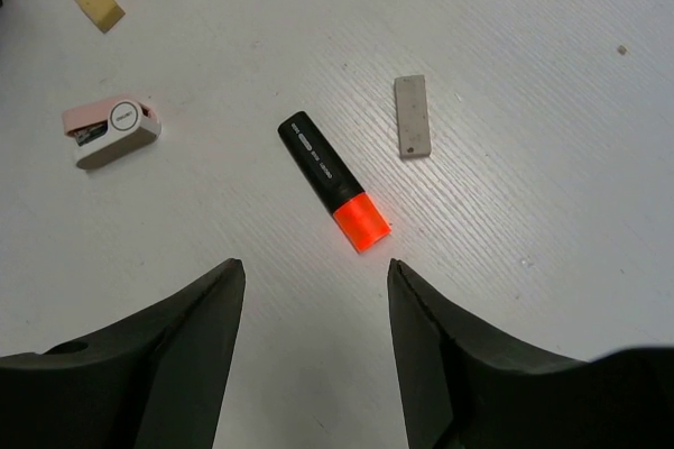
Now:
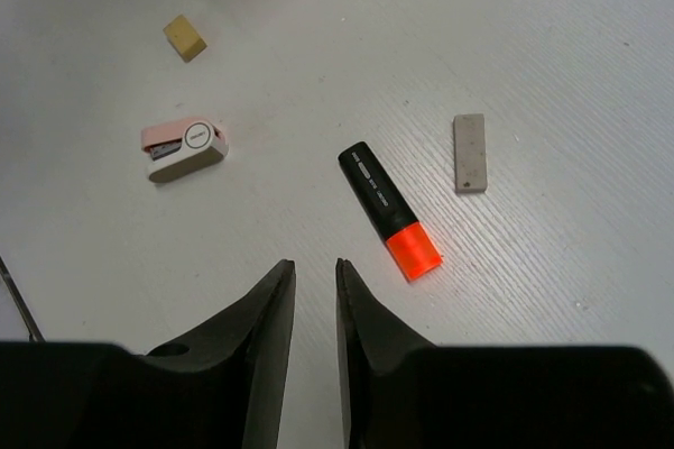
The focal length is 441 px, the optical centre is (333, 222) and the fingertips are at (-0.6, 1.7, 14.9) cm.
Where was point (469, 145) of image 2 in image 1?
[411, 108]
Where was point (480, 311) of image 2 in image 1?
[430, 276]
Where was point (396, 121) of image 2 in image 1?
[335, 87]
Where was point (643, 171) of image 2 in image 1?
[582, 124]
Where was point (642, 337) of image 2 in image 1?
[584, 288]
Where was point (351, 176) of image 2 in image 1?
[293, 149]
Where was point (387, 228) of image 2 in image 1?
[333, 200]
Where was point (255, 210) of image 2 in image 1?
[196, 191]
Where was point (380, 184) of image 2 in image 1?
[323, 155]
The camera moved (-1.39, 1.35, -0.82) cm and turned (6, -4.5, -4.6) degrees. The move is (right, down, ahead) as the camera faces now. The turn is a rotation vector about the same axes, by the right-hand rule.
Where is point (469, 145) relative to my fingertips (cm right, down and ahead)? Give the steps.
Same point in image 1: (411, 108)
Lens distortion: small
With the camera's turn undone = (411, 108) rotated by (-6, 4.5, 4.6) degrees = (452, 162)
Shift in x = 452 - 469 = -17 px
Pixels from centre = 452 - 333 = 119 px
Depth = (focal length × move right - pixels from centre × move ahead) / shift = (441 × (-1.39) - 119 × (-0.82)) / (-17) = (-612.99 - (-97.58)) / (-17) = -515.41 / (-17) = 30.3 cm
Right of the camera = (x - centre x) × depth / focal length = (469 - 333) × 30.3 / 441 = 9.3 cm
Down from the camera = (y - centre y) × depth / focal length = (145 - 222) × 30.3 / 441 = -5.3 cm
From the fingertips = (right, down, depth) - fingertips = (9.3, -5.3, 30.3) - (-0.6, 1.7, 14.9) = (9.9, -7.0, 15.4) cm
Would the fingertips close on that exact spot? no
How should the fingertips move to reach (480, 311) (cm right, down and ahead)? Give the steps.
Same point in image 1: (430, 276)
Lens distortion: small
With the camera's turn undone = (430, 276) rotated by (-6, 4.5, 4.6) degrees = (463, 335)
Shift in y = 335 - 311 = 24 px
Pixels from centre = 335 - 222 = 113 px
Depth = (focal length × move down - pixels from centre × move ahead) / shift = (441 × 1.35 - 113 × (-0.82)) / 24 = (595.35 - (-92.66)) / 24 = 688.01 / 24 = 28.7 cm
Right of the camera = (x - centre x) × depth / focal length = (480 - 333) × 28.7 / 441 = 9.6 cm
Down from the camera = (y - centre y) × depth / focal length = (311 - 222) × 28.7 / 441 = 5.8 cm
From the fingertips = (right, down, depth) - fingertips = (9.6, 5.8, 28.7) - (-0.6, 1.7, 14.9) = (10.2, 4.1, 13.8) cm
Would the fingertips close on that exact spot? no
